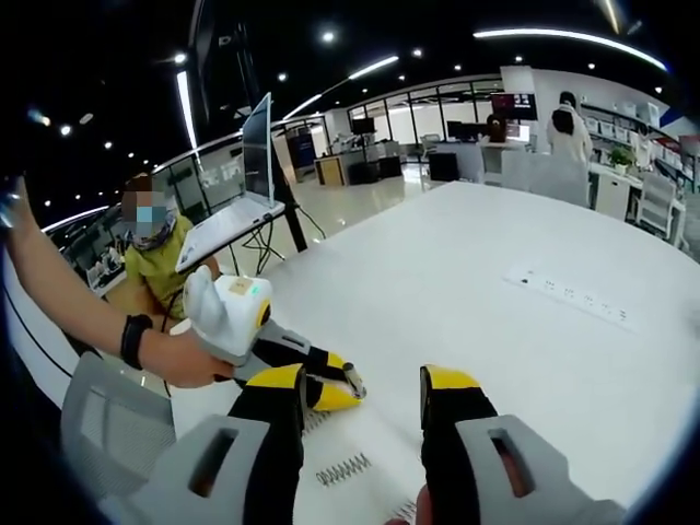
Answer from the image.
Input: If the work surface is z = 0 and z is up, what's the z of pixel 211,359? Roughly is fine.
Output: 4 inches
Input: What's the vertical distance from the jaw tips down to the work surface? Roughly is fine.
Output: 5 inches
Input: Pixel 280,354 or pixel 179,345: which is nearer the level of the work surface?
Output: pixel 280,354
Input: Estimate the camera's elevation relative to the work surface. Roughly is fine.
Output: 9 inches
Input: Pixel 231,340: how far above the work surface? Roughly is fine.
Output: 5 inches
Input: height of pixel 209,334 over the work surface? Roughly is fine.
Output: 5 inches
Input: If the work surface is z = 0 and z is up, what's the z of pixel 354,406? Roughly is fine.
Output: 0 inches
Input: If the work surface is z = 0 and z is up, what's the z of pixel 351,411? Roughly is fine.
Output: 0 inches
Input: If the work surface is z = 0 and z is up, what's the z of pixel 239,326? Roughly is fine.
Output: 5 inches
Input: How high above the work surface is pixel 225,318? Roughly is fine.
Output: 6 inches
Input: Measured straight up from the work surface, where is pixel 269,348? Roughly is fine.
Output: 3 inches
